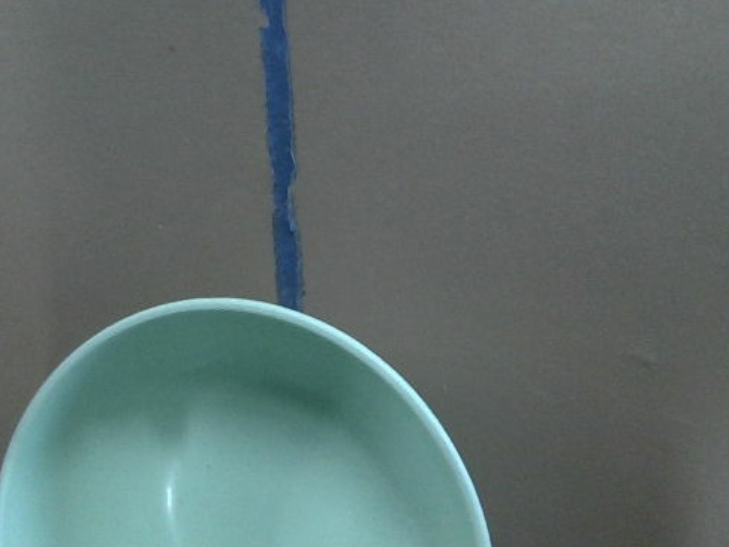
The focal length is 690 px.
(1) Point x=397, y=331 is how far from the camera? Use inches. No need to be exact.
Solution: 9 inches
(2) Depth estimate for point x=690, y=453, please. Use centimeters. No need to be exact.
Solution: 21 centimeters
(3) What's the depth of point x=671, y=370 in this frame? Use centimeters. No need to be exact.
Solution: 21 centimeters
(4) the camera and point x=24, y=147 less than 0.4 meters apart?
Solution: Yes
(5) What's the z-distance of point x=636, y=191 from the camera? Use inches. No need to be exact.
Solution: 8 inches
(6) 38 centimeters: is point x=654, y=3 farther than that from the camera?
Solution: No
